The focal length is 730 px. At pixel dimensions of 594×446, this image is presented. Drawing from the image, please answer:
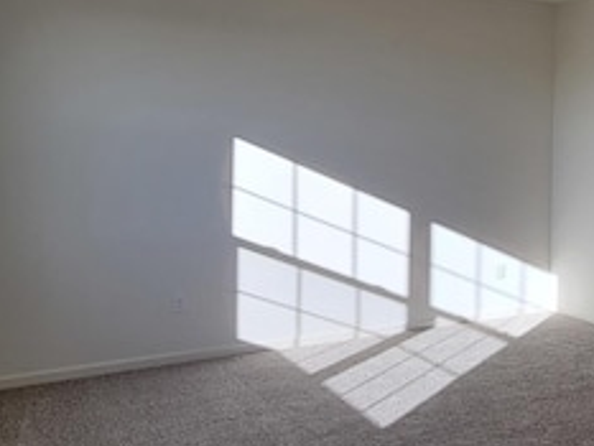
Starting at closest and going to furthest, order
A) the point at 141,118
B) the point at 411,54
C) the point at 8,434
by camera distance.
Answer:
the point at 8,434, the point at 141,118, the point at 411,54

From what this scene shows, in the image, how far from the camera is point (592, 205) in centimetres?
546

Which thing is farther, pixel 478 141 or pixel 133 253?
pixel 478 141

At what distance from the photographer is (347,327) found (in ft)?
17.1

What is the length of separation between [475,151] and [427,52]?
0.87 m

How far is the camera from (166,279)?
15.0ft

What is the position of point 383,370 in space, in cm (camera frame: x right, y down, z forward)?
(55, 90, 449)

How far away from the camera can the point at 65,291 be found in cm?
433

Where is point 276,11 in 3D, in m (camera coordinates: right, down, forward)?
(-0.12, -1.38, 4.68)

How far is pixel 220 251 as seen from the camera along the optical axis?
4681mm

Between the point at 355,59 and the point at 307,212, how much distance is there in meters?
1.12

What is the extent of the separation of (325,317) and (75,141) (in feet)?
6.65

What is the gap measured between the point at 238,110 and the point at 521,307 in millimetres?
2881

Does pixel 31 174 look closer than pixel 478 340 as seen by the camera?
Yes

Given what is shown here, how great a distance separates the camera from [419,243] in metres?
5.39

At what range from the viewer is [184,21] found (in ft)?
14.5

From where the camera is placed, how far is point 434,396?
402cm

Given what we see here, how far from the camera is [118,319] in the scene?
4.48 meters

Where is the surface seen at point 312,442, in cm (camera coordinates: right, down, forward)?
(9, 101, 346)

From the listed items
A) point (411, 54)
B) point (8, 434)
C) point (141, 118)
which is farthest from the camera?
point (411, 54)

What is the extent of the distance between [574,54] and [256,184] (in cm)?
283

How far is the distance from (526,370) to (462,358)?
1.45 ft

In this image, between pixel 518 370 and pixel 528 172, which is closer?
pixel 518 370
